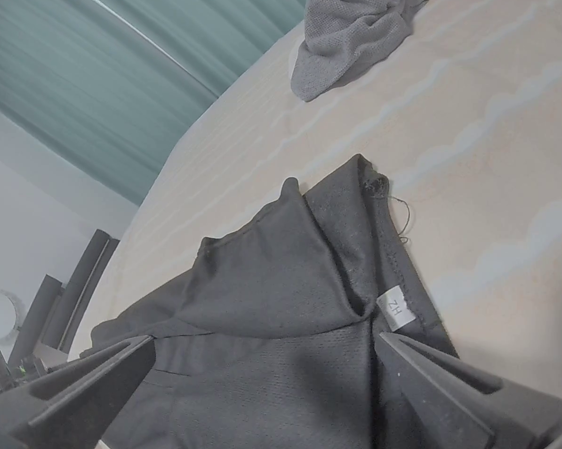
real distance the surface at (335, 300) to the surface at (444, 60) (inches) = 8.8
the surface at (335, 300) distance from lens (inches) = 4.8
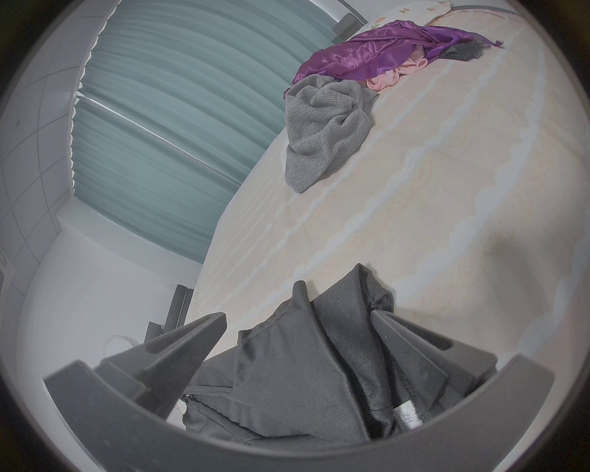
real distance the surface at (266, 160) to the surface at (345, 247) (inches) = 31.4
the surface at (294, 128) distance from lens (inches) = 8.7
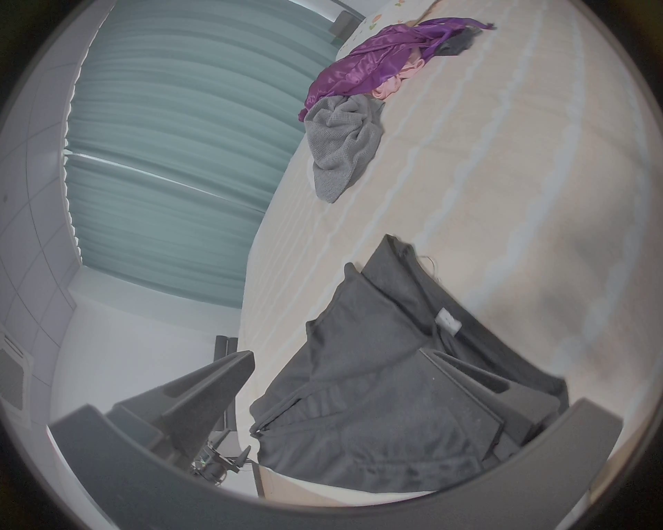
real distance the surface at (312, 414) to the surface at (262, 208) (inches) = 64.6
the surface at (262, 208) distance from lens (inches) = 61.0
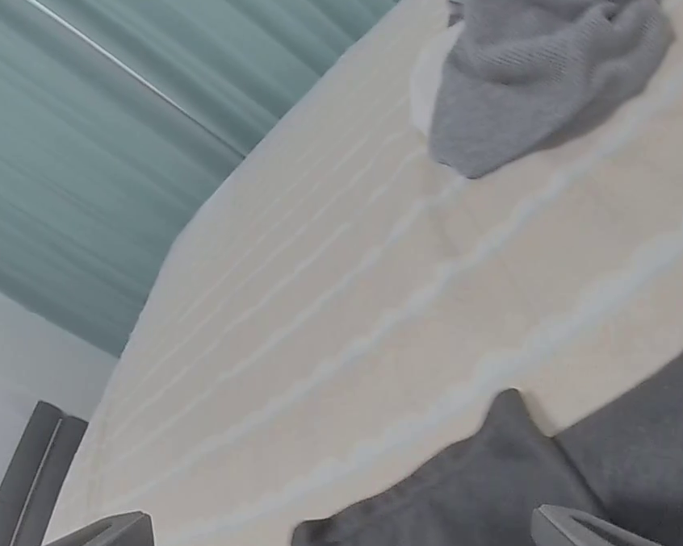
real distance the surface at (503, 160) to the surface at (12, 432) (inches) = 100.3
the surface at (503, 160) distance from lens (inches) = 10.0
